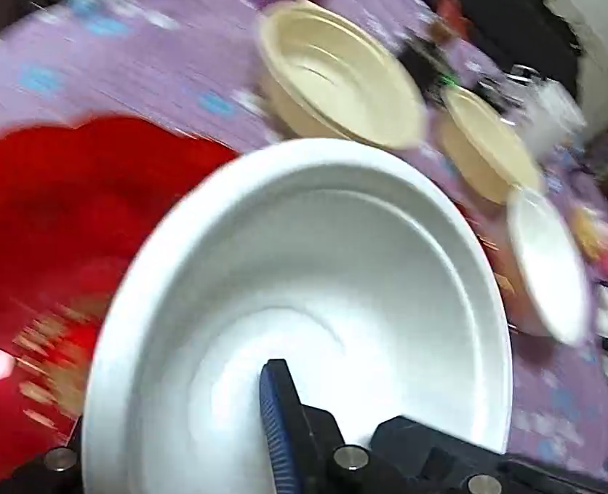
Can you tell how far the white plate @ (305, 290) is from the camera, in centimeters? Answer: About 14.1 cm from the camera.
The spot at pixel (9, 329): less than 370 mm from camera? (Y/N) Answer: Y
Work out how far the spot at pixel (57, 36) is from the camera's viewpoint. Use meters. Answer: It's about 0.231 m away.
